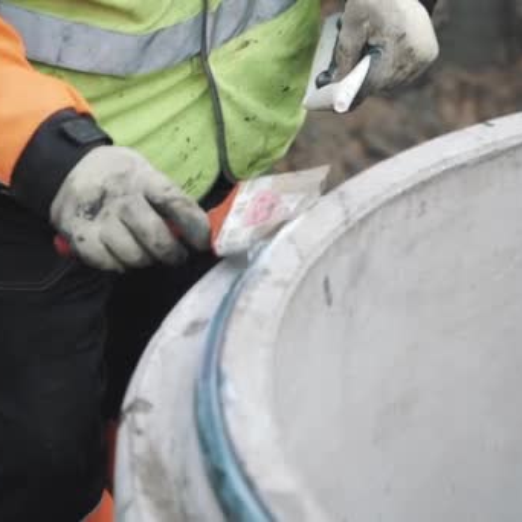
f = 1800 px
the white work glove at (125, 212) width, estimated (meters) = 0.10
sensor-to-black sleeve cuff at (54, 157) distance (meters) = 1.58
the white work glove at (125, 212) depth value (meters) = 1.58
